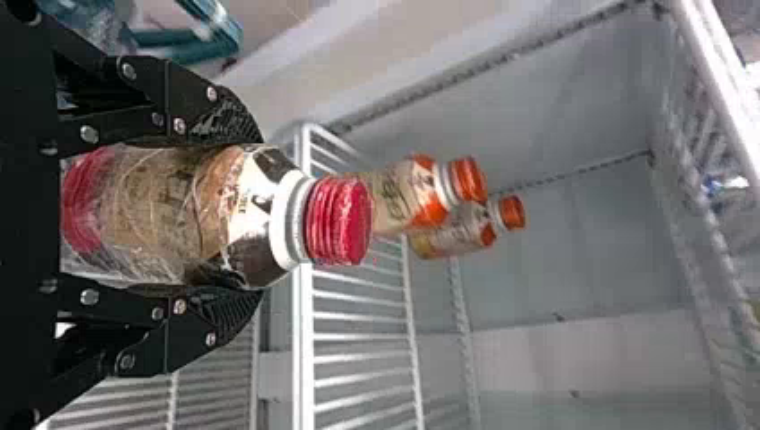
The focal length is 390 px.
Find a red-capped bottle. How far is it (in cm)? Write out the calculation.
Location: (178, 212)
Endpoints: (215, 149), (215, 269)
Size in pixels = 269 - 149 = 120 px
Actual size ~ 4.8 cm
Distance = focal length * actual size / size in pixels = 390 * 4.8 / 120 = 15.6 cm
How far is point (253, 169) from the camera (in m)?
0.156
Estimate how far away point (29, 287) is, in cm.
8.3
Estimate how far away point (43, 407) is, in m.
0.084
